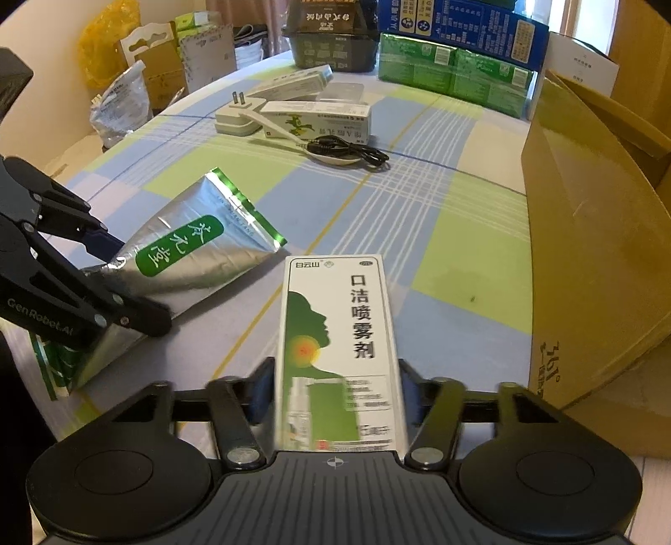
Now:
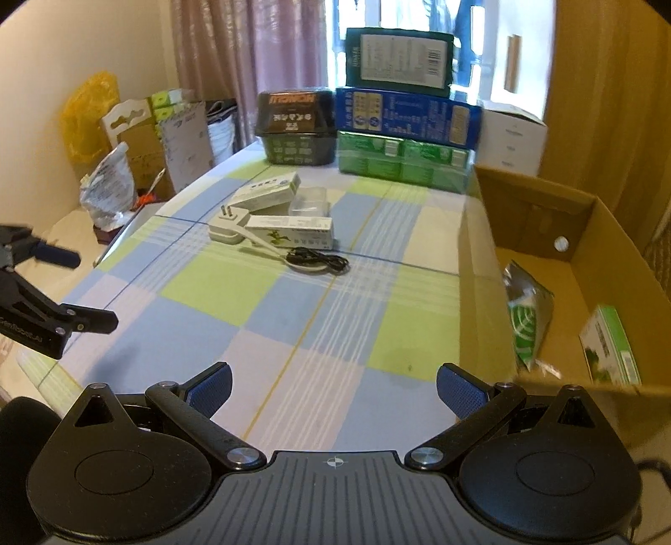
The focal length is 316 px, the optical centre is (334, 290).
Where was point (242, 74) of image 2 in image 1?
out of view
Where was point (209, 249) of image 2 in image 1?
[213, 141]
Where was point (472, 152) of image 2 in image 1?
[535, 74]
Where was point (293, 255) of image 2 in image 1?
[316, 144]
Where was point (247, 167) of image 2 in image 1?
[271, 71]
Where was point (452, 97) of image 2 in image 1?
[516, 11]
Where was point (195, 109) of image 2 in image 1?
[221, 30]
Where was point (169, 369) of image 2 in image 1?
hidden
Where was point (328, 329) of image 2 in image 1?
[357, 232]
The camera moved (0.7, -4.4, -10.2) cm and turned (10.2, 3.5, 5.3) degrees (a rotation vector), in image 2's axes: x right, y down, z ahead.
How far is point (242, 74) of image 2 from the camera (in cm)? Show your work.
Same point in image 1: out of view, so can't triangulate
Estimated depth: about 134.8 cm
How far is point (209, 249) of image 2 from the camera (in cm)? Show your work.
Same point in image 1: (213, 141)
Lens distortion: too large to triangulate
Estimated depth: about 45.9 cm
